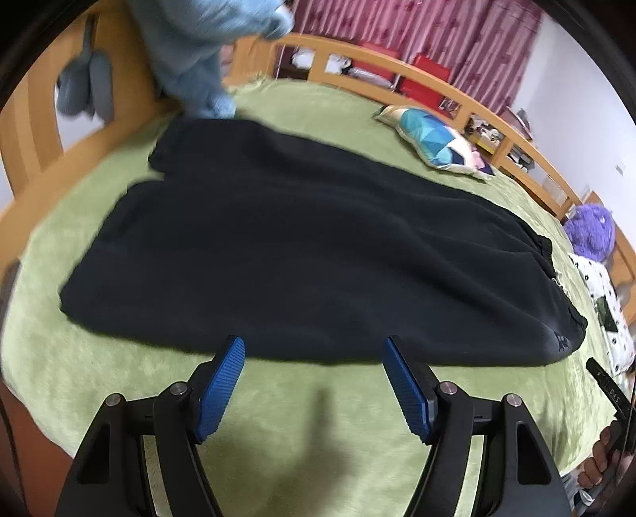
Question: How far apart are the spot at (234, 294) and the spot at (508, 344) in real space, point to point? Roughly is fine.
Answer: 33 cm

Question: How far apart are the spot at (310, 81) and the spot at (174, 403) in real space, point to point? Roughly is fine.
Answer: 114 cm

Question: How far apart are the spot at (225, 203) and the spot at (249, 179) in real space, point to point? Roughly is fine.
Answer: 8 cm

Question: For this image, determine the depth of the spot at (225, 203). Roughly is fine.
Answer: 24 cm

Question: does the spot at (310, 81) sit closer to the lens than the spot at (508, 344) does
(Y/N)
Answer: N

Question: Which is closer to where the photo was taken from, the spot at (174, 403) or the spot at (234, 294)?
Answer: the spot at (174, 403)

